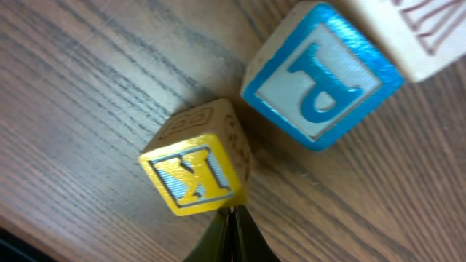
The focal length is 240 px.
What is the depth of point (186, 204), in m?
0.086
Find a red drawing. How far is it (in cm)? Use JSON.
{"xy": [188, 120], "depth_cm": 9.0}
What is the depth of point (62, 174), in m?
0.130
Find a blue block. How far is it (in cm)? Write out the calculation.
Location: (321, 77)
Edges: (275, 124), (360, 33)
Apparent span = √((360 − 275)² + (124 − 33)²) = 125 px
Physical span ≈ 3.0 cm
Depth = focal length × physical span / apparent span = 240 × 3.0 / 125 = 5.8 cm
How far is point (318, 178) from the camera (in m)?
0.111
